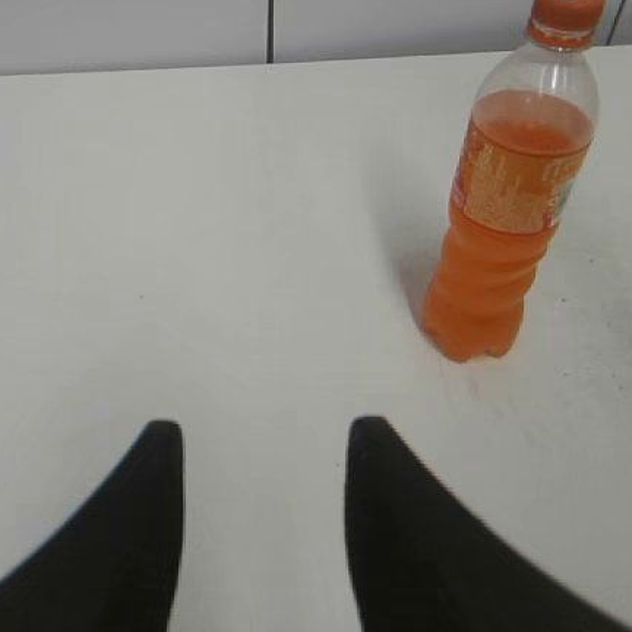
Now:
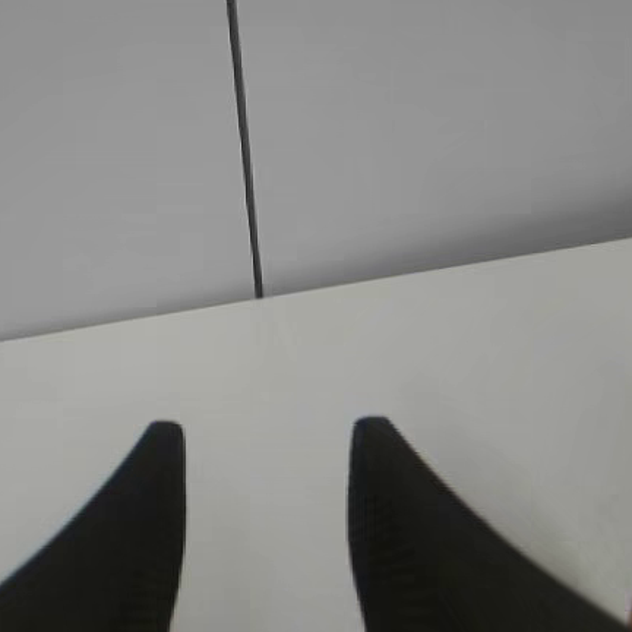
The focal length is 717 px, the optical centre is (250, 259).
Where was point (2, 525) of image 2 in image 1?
[92, 174]
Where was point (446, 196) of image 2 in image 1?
out of view
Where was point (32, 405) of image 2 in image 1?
[106, 113]
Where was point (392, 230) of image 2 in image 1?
[383, 16]
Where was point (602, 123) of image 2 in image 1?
out of view
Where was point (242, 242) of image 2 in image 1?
[265, 12]
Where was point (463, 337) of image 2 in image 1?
[421, 93]
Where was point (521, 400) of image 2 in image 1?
[451, 132]
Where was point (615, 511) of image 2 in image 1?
hidden
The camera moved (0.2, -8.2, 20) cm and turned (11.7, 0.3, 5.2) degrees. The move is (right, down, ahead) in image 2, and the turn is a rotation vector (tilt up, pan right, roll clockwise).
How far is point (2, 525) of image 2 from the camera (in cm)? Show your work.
Same point in image 1: (92, 174)
Lens distortion: small
With the camera's turn undone = (92, 174) rotated by (-11.7, -0.3, -5.2) degrees = (88, 336)
Parallax in y = 336 - 525 = -189 px
Pixels from centre = 336 - 259 = 77 px
Depth = (focal length × move down - pixels from centre × move ahead) / parallax = (717 × (-8.2) - 77 × 20) / (-189) = (-5879.4 - 1540) / (-189) = -7419.4 / (-189) = 39.3 cm
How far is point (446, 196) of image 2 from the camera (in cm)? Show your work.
Same point in image 1: out of view, so can't triangulate
Estimated depth ≈ 57.3 cm
